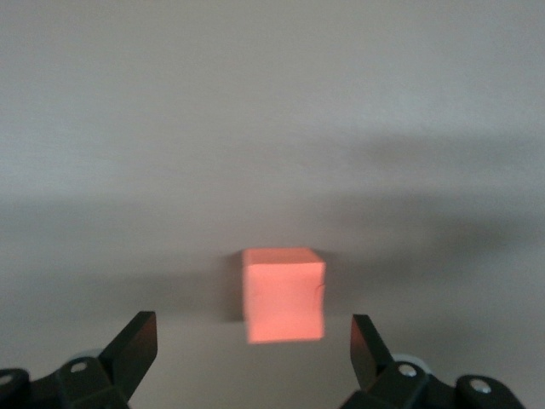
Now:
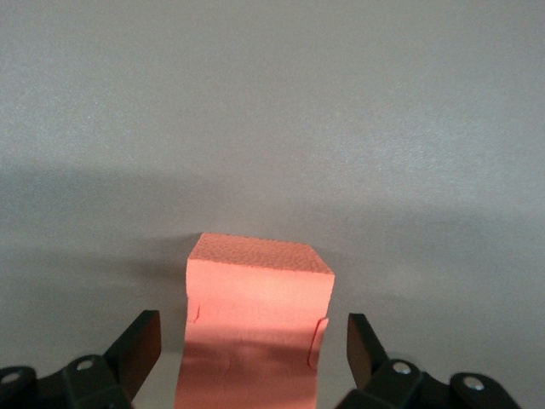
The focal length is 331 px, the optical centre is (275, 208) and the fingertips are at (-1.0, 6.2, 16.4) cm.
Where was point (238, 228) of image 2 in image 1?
[265, 242]
